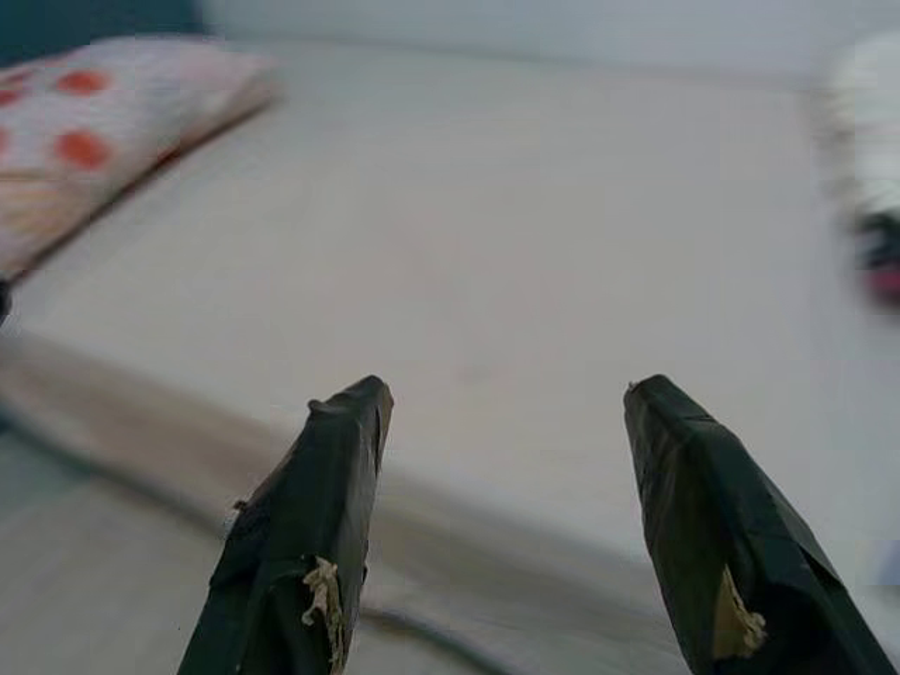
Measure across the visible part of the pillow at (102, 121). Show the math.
Real size ≈ 20.9 cm
Edges: (57, 56), (139, 174)
Apparent size = √((139 − 57)² + (174 − 56)²) = 144 px
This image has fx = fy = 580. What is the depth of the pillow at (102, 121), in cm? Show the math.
Distance from the camera = focal length × real size ÷ apparent size = 580 × 20.9 ÷ 144 = 84.2 cm
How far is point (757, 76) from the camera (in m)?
0.883
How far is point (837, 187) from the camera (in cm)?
66.1
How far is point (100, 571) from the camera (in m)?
0.884
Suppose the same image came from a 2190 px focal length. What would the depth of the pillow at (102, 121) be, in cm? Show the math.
Distance from the camera = focal length × real size ÷ apparent size = 2190 × 20.9 ÷ 144 = 317.9 cm
